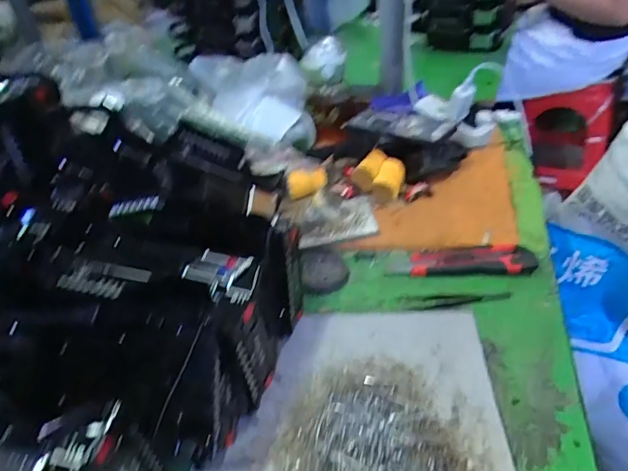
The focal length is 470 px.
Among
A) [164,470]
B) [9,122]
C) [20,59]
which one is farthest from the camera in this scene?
[20,59]

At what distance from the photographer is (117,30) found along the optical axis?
178.5cm

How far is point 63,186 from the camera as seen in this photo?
58.7cm

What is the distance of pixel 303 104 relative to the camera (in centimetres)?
83.2

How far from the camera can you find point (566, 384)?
0.42 metres

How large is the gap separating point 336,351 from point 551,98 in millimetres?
1740

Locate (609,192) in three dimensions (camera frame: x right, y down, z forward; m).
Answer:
(0.455, -0.066, 0.726)

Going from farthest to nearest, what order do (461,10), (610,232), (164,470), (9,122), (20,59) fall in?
(461,10) > (20,59) > (610,232) > (9,122) > (164,470)

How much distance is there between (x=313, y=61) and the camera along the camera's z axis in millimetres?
800

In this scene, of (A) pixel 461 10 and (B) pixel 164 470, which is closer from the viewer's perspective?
(B) pixel 164 470

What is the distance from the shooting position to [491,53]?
136.8 centimetres

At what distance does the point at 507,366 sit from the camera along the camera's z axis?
449 mm

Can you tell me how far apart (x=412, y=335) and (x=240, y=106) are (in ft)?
1.81

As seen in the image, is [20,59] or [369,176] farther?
[20,59]

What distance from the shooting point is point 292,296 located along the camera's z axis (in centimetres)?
45.0

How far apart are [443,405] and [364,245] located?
246 mm

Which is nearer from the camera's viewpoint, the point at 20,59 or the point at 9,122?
the point at 9,122

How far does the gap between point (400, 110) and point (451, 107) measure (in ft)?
0.28

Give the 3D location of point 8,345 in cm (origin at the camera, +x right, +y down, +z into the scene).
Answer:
(-28.7, 10.3, 44.3)

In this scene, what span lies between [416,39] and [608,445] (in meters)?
1.14

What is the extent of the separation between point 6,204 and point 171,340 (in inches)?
10.52

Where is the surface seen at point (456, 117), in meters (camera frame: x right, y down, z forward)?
(0.252, -0.208, 0.832)

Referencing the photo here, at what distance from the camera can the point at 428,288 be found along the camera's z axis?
0.54 metres
